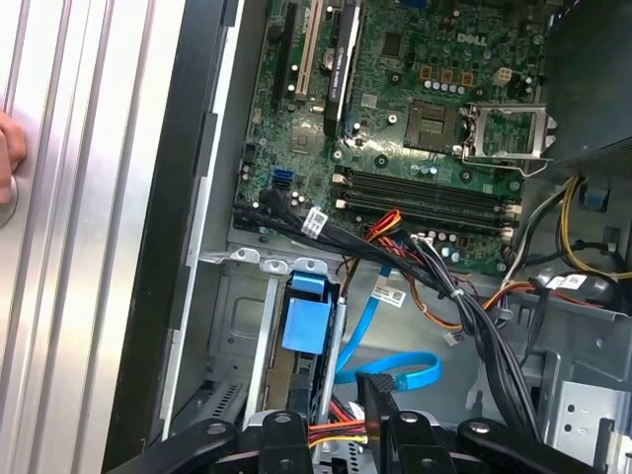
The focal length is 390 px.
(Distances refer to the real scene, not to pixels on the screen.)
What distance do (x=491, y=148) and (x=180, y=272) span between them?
11.15 inches

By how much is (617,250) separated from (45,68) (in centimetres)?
55.2

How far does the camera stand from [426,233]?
13.11 inches

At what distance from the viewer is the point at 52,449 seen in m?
0.363

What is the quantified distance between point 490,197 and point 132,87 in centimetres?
34.0

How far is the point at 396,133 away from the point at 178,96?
0.690 ft

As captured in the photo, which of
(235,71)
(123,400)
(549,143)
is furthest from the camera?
(549,143)

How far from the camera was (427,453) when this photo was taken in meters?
0.093

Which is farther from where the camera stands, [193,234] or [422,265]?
[422,265]

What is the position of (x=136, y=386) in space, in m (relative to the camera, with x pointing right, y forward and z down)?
(-0.084, 0.186, 0.069)

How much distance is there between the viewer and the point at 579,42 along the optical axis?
307mm

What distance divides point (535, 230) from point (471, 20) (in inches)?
7.72

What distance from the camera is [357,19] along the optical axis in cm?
27.7

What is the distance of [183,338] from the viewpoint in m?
0.193

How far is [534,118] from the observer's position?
325 millimetres

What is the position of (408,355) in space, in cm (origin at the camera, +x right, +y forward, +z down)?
(5.9, 24.4, 7.2)

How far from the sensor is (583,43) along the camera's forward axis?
30.1 centimetres

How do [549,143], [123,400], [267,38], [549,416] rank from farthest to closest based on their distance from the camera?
[267,38] → [549,143] → [549,416] → [123,400]

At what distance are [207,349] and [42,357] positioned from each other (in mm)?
162

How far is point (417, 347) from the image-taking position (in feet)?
1.154

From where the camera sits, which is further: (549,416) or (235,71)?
(235,71)

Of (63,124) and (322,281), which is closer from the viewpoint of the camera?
(322,281)

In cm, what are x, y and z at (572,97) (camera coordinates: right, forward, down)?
(20.1, 30.2, -11.2)
